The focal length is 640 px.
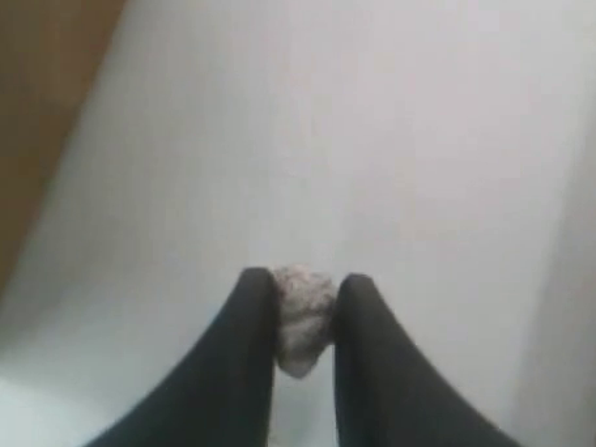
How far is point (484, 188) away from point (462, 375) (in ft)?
0.14

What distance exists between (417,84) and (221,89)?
4.9 centimetres

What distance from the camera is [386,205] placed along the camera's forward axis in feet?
0.50

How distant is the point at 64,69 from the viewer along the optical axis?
0.15 meters

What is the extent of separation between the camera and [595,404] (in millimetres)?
146

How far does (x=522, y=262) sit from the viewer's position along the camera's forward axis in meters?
0.15

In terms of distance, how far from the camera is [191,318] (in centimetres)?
15.7

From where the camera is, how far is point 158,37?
16.2 centimetres

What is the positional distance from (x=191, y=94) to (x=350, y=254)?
56mm

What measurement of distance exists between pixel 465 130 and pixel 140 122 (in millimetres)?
80

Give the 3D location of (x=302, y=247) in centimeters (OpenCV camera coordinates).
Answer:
(0.1, 0.6, 15.5)

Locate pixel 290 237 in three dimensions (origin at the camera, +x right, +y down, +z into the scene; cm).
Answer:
(-0.2, 0.3, 15.6)

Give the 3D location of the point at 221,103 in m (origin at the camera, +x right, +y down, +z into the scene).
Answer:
(-0.019, -0.030, 0.159)

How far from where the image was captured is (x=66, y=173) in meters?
0.16

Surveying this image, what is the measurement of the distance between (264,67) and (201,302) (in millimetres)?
60

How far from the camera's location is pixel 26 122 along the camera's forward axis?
0.14 meters

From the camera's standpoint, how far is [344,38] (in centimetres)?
15.7

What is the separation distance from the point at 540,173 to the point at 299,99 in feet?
0.20
